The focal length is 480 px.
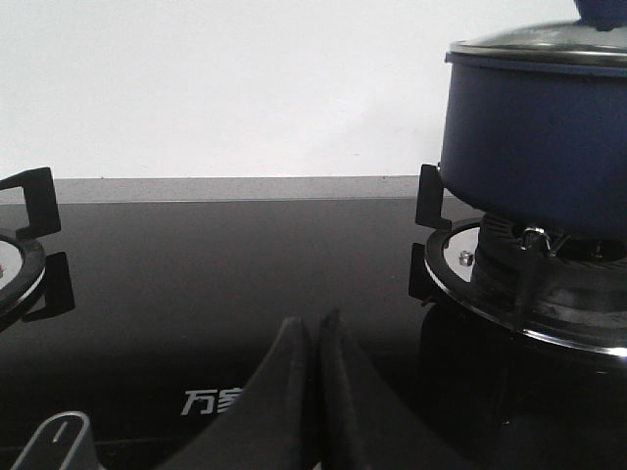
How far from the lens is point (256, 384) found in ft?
0.271

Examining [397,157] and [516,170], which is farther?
[397,157]

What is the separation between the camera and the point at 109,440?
8.11 inches

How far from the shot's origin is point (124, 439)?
0.678 feet

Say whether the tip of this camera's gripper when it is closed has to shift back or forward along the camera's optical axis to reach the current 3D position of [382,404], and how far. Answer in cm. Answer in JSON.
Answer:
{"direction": "back", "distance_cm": 3.9}

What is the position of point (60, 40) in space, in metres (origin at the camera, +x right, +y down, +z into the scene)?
(-0.254, -0.175, 0.488)

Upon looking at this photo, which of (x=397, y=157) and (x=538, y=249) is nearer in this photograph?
(x=538, y=249)

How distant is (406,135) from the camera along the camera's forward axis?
561 mm

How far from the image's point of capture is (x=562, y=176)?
24.2cm

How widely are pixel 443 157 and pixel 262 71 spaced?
0.274m

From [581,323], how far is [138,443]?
237mm

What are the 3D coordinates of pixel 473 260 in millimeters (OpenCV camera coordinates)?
(113, 32, 344)

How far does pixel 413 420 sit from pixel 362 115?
49.7 cm

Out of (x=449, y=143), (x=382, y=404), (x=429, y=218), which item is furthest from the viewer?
(x=429, y=218)

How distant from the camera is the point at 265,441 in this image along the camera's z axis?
2.63 inches

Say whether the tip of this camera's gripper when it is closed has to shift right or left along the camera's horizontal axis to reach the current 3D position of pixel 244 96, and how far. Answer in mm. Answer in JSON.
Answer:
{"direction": "left", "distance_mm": 75}

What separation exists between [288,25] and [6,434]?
43.1 centimetres

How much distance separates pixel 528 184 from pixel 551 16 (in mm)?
375

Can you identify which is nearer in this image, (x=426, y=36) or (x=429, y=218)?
(x=429, y=218)

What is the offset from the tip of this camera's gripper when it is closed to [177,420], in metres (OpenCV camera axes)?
(-0.060, 0.058, 0.101)

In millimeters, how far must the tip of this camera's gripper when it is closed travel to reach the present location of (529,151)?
185

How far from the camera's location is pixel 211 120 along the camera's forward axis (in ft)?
1.745

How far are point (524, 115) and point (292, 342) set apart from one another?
0.199m

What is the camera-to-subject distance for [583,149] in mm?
233

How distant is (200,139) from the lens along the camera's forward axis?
21.18 inches

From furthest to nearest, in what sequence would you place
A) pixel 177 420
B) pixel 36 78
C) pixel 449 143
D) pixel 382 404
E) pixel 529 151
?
pixel 36 78 > pixel 449 143 > pixel 529 151 > pixel 177 420 > pixel 382 404

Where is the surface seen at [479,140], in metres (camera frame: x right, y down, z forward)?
(0.093, -0.042, 0.272)
